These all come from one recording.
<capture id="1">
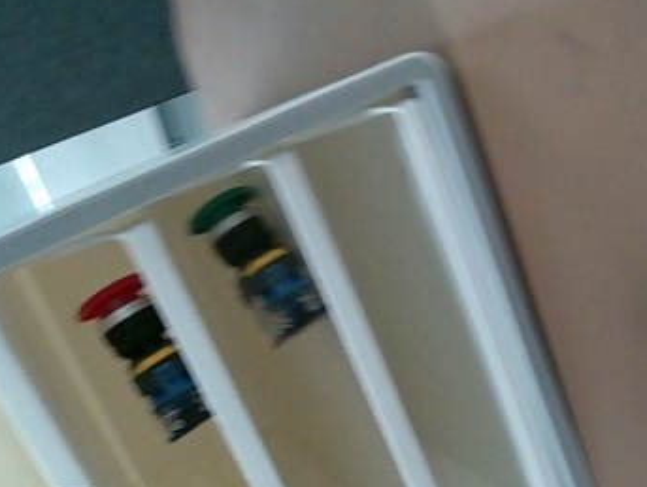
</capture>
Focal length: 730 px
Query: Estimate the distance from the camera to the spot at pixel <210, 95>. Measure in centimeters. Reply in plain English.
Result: The camera is 70 cm from the spot at pixel <210, 95>.
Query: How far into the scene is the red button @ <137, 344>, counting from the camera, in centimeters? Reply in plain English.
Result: About 33 cm.
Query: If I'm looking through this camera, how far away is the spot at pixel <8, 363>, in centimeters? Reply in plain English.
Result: 27 cm or so.
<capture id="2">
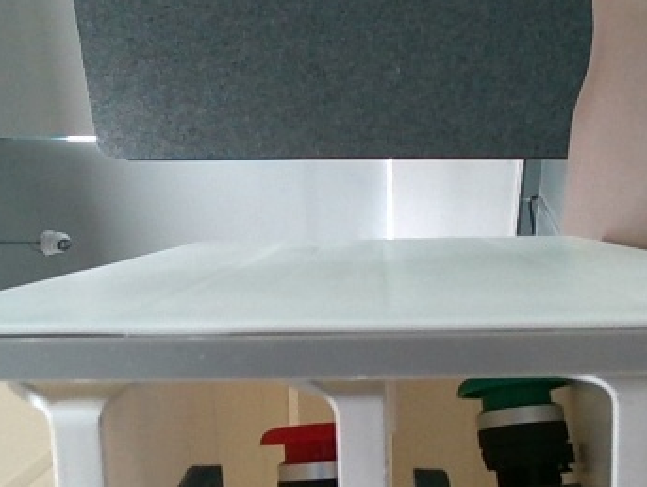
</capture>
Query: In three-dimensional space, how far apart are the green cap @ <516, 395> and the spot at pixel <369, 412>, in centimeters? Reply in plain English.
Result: Straight line: 8 cm.
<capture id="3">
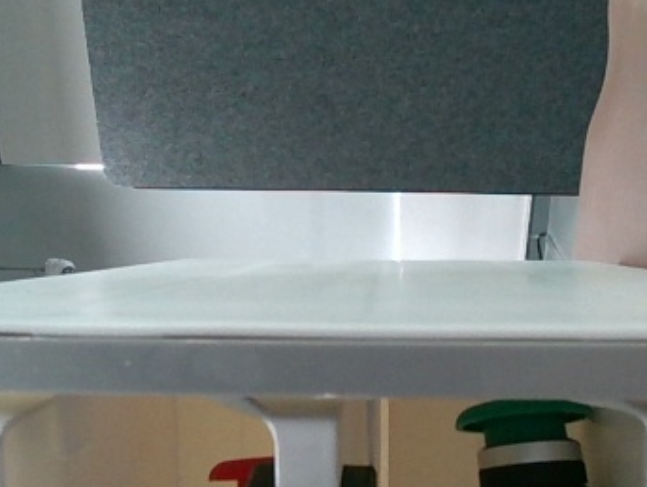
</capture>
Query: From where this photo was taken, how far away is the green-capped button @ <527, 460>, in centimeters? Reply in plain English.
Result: Estimated at 19 cm.
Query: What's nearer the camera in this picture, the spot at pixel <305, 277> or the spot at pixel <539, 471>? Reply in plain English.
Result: The spot at pixel <539, 471> sits closer.
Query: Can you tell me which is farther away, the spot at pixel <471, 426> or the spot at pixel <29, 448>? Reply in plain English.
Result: The spot at pixel <471, 426> is further away.
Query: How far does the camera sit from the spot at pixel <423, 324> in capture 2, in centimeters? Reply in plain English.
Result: 16 cm or so.
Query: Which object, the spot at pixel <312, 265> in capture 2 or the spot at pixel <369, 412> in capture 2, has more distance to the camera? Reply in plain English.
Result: The spot at pixel <312, 265> in capture 2 is further.
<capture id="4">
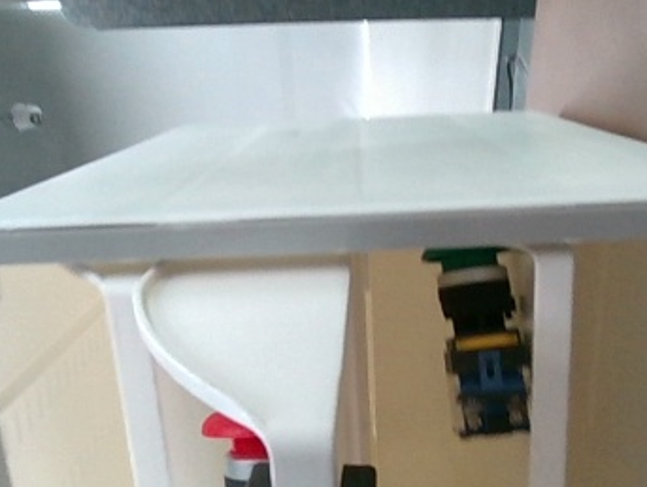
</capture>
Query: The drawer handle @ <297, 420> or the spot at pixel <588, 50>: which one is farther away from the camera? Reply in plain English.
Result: The spot at pixel <588, 50>.
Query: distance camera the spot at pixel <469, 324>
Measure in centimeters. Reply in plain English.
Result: Maybe 29 cm.
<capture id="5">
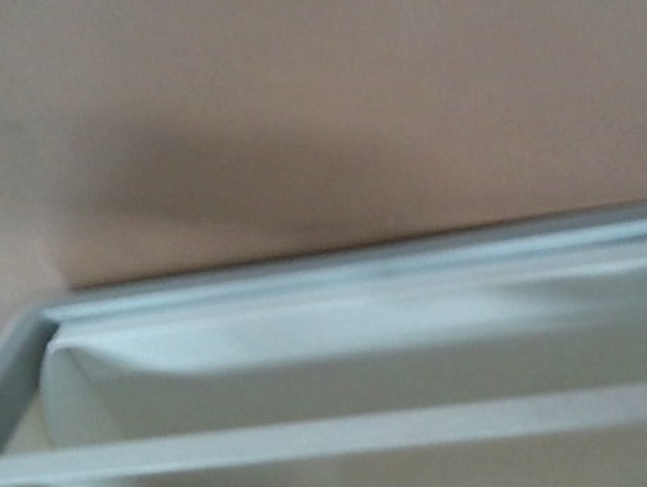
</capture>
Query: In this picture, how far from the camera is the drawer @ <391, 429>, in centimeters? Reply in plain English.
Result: 22 cm, roughly.
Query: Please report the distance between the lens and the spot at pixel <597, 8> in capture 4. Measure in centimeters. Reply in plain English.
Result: Looks like 45 cm.
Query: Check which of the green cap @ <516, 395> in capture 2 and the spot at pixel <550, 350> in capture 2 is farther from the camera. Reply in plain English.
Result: The green cap @ <516, 395> in capture 2 is further away.
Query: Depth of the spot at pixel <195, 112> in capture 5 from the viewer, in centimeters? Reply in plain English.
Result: Depth: 26 cm.
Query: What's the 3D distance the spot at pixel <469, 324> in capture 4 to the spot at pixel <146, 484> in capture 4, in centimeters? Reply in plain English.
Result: Looks like 13 cm.
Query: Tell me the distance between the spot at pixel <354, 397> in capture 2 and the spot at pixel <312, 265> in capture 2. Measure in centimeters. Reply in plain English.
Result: Close to 15 cm.
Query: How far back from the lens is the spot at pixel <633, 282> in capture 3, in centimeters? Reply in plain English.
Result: That's 27 cm.
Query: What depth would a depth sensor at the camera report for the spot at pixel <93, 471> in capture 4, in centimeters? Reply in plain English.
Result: It's 34 cm away.
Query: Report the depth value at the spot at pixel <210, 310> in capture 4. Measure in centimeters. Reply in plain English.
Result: Somewhere near 19 cm.
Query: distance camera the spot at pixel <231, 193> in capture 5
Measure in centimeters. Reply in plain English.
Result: Roughly 28 cm.
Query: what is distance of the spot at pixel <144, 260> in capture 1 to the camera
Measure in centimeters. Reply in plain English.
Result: That's 29 cm.
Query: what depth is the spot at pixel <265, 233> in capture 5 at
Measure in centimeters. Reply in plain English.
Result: Depth: 29 cm.
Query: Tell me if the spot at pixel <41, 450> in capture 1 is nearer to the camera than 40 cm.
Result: Yep.
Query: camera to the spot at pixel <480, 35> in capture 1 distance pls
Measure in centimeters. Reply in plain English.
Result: Depth: 31 cm.
